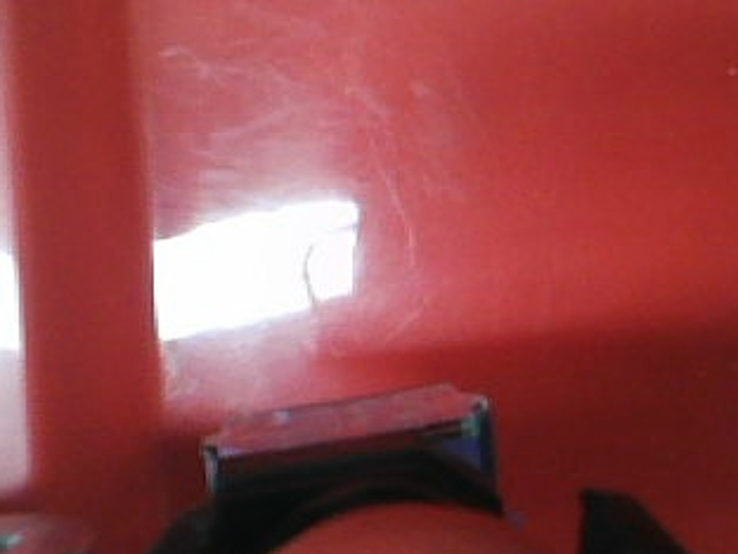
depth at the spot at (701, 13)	20 centimetres
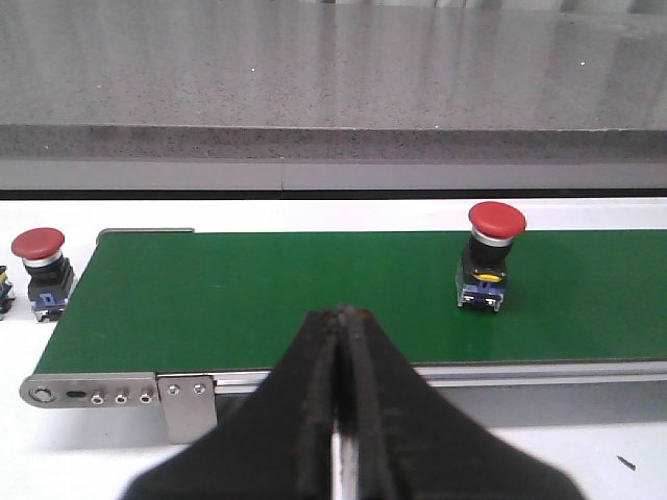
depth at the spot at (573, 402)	40 centimetres
